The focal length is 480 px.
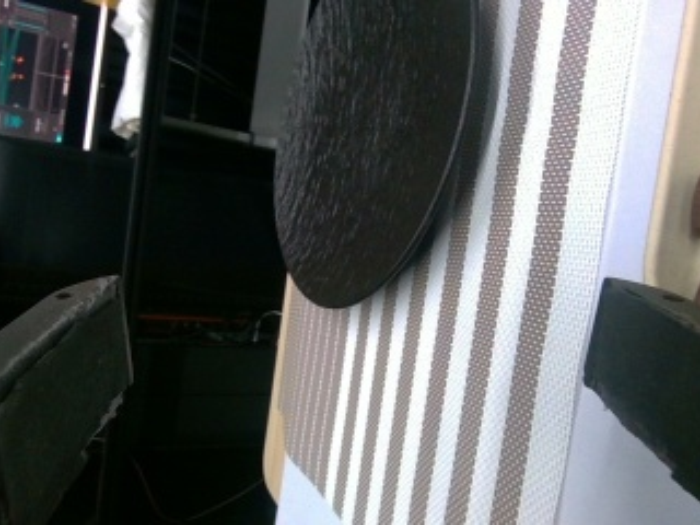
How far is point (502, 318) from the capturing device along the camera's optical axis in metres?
0.186

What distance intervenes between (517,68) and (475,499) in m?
0.169

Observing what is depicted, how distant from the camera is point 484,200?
0.656 ft

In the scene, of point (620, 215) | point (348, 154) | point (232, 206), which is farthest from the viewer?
point (232, 206)

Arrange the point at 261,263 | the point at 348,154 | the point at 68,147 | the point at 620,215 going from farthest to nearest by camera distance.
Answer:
the point at 261,263 → the point at 68,147 → the point at 348,154 → the point at 620,215

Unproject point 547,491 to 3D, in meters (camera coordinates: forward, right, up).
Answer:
(0.161, 0.065, -0.076)

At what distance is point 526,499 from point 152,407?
1.095m

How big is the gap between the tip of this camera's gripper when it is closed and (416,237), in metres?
0.091

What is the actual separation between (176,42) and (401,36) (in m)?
1.552

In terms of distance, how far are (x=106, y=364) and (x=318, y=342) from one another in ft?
0.804

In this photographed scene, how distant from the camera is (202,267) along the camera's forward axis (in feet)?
4.546

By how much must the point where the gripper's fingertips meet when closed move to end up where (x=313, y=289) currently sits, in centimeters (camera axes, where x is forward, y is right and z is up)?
(17.0, -2.3, -0.9)

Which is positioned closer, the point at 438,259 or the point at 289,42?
the point at 438,259

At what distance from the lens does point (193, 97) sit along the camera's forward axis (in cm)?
155.2

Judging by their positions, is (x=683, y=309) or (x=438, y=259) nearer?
(x=683, y=309)

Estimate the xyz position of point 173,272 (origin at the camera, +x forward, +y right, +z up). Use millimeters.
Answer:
(1367, -521, -29)

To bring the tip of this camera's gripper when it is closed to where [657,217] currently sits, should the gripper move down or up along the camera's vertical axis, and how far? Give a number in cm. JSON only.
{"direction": "up", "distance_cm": 1.9}

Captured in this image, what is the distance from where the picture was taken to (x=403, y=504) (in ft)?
0.743

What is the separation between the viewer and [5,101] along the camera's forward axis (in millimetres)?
1175

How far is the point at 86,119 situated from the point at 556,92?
1391 millimetres

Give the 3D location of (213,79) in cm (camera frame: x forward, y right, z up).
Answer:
(158.5, -46.7, 62.3)

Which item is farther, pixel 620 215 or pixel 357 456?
pixel 357 456

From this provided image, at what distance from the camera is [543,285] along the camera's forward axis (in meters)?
0.171

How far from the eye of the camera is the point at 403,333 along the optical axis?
23.8 cm

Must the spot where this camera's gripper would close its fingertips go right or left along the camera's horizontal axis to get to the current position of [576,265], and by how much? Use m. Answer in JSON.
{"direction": "right", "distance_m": 0.073}

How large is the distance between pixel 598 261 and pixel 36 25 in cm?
154.6

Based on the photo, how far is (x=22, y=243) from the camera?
49.40 inches
